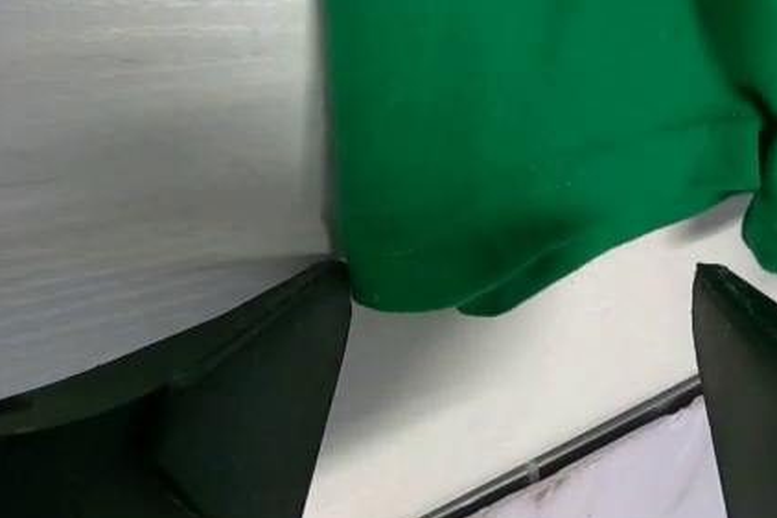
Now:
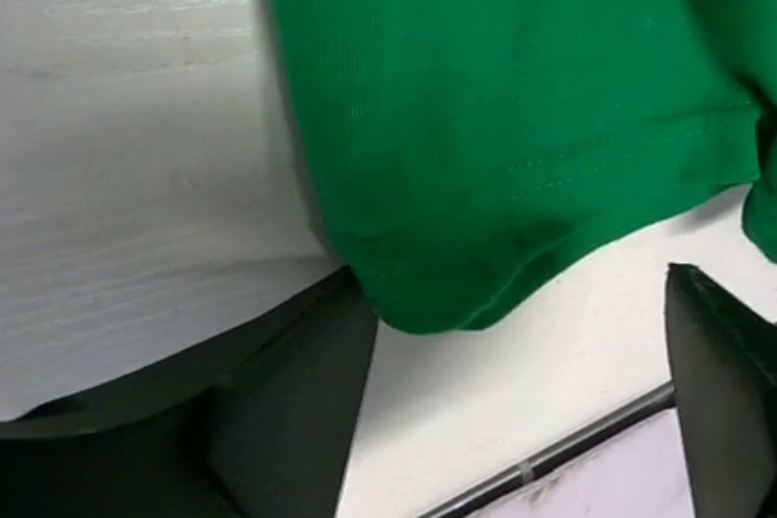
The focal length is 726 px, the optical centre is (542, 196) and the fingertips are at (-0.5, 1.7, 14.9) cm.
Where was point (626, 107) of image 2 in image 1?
[639, 114]
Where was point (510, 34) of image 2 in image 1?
[538, 39]
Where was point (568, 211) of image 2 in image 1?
[581, 209]
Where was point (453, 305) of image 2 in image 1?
[458, 290]
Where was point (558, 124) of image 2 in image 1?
[577, 127]
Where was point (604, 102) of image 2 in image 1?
[619, 108]
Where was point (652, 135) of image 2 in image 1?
[661, 142]
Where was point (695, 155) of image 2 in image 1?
[701, 162]
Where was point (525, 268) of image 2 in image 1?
[543, 262]
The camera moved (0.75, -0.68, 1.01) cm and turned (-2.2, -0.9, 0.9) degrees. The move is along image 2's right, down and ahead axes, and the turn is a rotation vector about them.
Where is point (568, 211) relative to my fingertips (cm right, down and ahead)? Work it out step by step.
Same point in image 1: (581, 209)
Lens distortion: small
Without the rotation = (581, 209) rotated by (2.2, 0.9, -0.9) degrees = (592, 180)
Disparity in y = 180 - 211 = -31 px
Pixels from centre = 180 - 196 = -16 px
Depth = (focal length × move down - pixels from centre × move ahead) / disparity = (726 × (-0.68) - (-16) × 1.01) / (-31) = (-493.68 - (-16.16)) / (-31) = -477.52 / (-31) = 15.4 cm
Right of the camera = (x - centre x) × depth / focal length = (568 - 542) × 15.4 / 726 = 0.6 cm
Down from the camera = (y - centre y) × depth / focal length = (211 - 196) × 15.4 / 726 = 0.3 cm
Offset = (right, down, depth) - fingertips = (0.6, 0.3, 15.4) - (-0.5, 1.7, 14.9) = (1.1, -1.4, 0.5) cm
Is that point where the fingertips would close? maybe
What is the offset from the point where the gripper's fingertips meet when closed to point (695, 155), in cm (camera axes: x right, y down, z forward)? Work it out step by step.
Same point in image 1: (701, 162)
Lens distortion: small
Without the rotation = (701, 162) rotated by (2.2, 0.9, -0.9) degrees = (713, 131)
Disparity in y = 131 - 155 = -24 px
Pixels from centre = 131 - 196 = -65 px
Depth = (focal length × move down - pixels from centre × move ahead) / disparity = (726 × (-0.68) - (-65) × 1.01) / (-24) = (-493.68 - (-65.65)) / (-24) = -428.03 / (-24) = 17.8 cm
Right of the camera = (x - centre x) × depth / focal length = (695 - 542) × 17.8 / 726 = 3.8 cm
Down from the camera = (y - centre y) × depth / focal length = (155 - 196) × 17.8 / 726 = -1.0 cm
Offset = (right, down, depth) - fingertips = (3.8, -1.0, 17.8) - (-0.5, 1.7, 14.9) = (4.3, -2.7, 2.9) cm
Is that point where the fingertips would close? no
